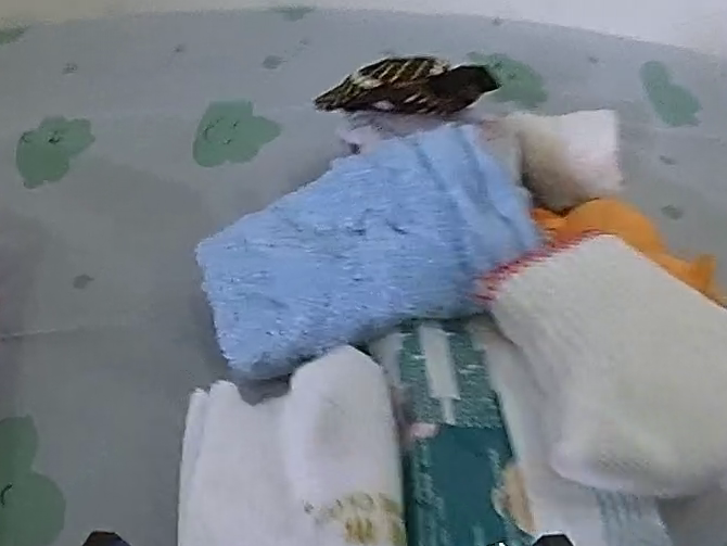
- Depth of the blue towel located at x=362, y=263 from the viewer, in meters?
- ~0.222 m
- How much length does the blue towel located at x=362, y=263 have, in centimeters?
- ~11.6 cm
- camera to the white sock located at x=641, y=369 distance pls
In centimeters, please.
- ~17.5 cm
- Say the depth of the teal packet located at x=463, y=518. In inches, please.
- ~6.8 in
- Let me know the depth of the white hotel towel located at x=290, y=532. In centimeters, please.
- ~16.9 cm
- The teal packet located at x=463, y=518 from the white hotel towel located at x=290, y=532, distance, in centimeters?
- ~4.6 cm
